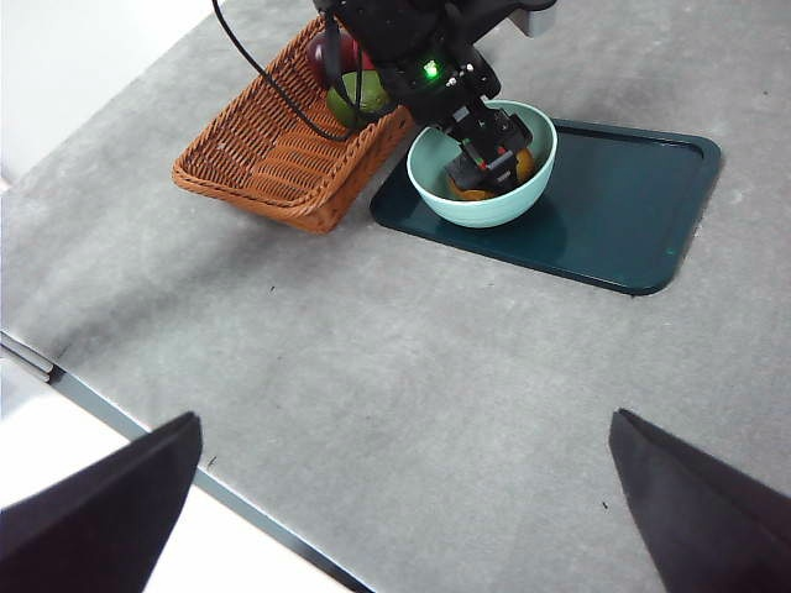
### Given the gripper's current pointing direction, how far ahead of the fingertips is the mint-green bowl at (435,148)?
15.2 in.

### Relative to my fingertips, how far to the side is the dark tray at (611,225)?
Right 6.3 in.

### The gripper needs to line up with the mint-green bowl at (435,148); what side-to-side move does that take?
Right 1.0 in.

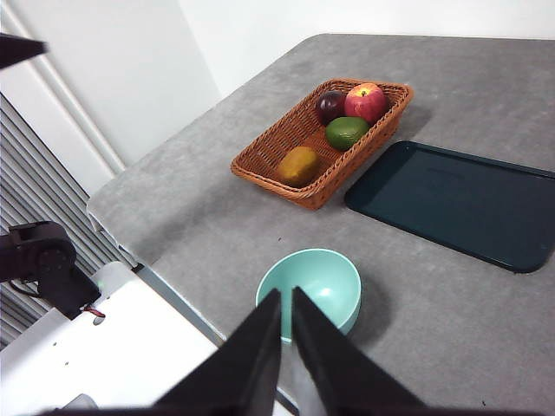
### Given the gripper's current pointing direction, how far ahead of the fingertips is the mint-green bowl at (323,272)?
12.3 in.

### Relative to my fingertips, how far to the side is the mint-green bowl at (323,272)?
Right 1.8 in.

